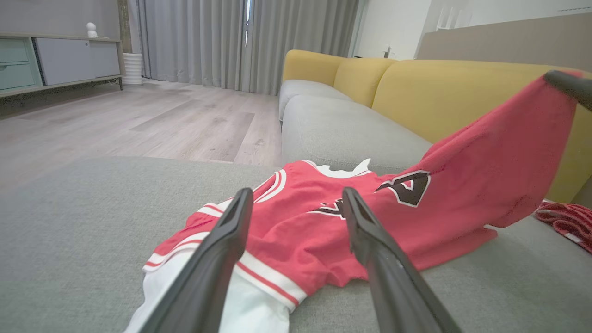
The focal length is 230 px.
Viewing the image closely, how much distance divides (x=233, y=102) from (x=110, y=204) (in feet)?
8.25

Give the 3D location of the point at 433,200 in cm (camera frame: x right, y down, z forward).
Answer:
(15.1, 2.6, 24.8)

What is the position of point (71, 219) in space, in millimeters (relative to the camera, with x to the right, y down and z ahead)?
(-241, 46, 233)

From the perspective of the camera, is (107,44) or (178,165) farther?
(107,44)

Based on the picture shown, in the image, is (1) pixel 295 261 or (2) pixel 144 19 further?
(2) pixel 144 19

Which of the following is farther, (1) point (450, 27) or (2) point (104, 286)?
(1) point (450, 27)

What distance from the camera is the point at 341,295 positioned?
19.4 cm

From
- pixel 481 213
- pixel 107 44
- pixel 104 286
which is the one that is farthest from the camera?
pixel 107 44

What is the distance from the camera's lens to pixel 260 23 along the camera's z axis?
3.06 m

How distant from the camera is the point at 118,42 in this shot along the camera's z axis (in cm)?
215.8

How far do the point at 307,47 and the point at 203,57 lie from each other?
1.49 meters

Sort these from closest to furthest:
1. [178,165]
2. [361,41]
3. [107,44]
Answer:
1. [178,165]
2. [107,44]
3. [361,41]

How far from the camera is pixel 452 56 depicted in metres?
1.31

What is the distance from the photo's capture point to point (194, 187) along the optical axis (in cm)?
31.7

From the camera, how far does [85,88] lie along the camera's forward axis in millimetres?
2206

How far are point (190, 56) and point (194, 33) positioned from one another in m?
0.30

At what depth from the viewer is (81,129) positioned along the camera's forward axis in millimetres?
1320

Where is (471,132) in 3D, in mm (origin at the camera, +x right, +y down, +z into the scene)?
(172, -44, 218)

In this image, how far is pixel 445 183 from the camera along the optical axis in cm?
24.6

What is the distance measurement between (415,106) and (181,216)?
1.18 m

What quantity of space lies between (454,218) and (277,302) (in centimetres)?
21.1

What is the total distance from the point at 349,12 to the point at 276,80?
1.36 meters

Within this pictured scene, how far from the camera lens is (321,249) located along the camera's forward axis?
8.04 inches
